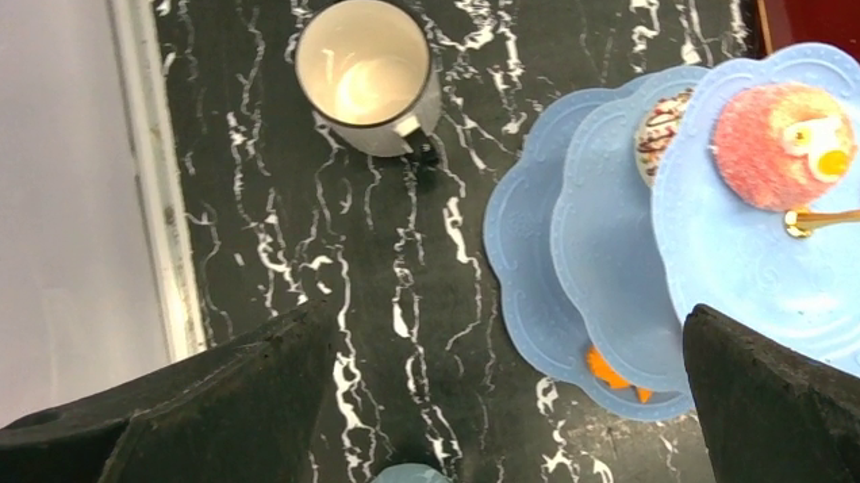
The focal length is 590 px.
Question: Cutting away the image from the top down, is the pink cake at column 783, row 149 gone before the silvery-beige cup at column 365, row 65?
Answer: No

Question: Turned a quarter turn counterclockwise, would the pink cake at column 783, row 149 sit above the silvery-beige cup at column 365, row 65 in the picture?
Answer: Yes

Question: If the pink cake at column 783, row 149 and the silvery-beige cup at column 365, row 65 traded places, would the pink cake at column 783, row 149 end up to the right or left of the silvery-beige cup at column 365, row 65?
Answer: Left

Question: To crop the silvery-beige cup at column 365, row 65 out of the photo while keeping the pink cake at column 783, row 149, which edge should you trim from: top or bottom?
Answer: Top

